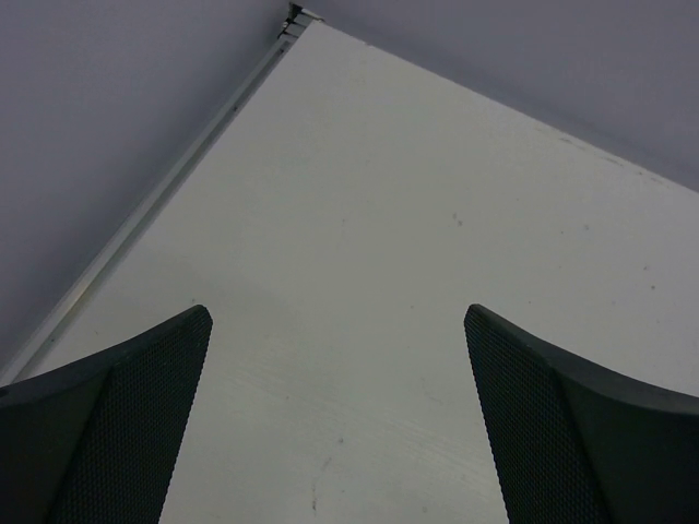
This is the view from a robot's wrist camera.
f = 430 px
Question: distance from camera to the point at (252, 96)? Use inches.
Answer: 21.6 in

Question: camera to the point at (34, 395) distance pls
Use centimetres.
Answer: 7.5 cm

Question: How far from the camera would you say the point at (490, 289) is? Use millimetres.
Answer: 483 mm

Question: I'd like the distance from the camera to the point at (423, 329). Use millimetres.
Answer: 446 mm

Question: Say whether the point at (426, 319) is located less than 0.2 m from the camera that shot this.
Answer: no

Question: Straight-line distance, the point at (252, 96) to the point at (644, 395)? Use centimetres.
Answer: 56.3 cm

